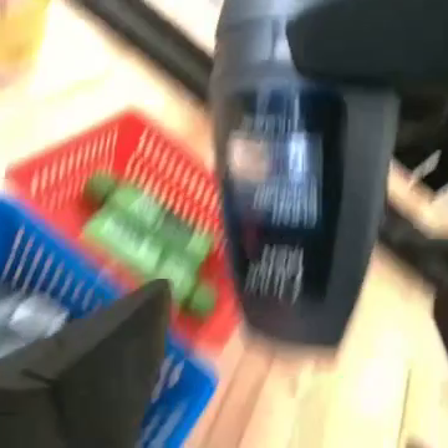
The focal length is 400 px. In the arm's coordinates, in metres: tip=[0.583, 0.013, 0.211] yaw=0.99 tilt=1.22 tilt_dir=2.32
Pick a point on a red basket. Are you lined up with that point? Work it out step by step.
Red basket: at (127, 148)
Going straight down, the gripper lands at: (304, 298)
Offset right in the image ≈ -0.054 m
Offset up in the image ≈ 0.194 m
Image right, in the arm's axes = (cos(yaw), sin(yaw)) = (cos(0.99), sin(0.99)) = (0.549, 0.836)
Image up, in the arm's axes = (-sin(yaw), cos(yaw)) = (-0.836, 0.549)
Move = offset right × image right + offset up × image up = -0.054 × (0.549, 0.836) + 0.194 × (-0.836, 0.549) = (-0.192, 0.061) m
Target = tip + move = (0.583, 0.013) + (-0.192, 0.061) = (0.391, 0.074) m
Length of the move = √((-0.192)² + 0.061²) = 0.201 m
Lined up (within 0.02 m)? 0.201 ≥ 0.02, so no
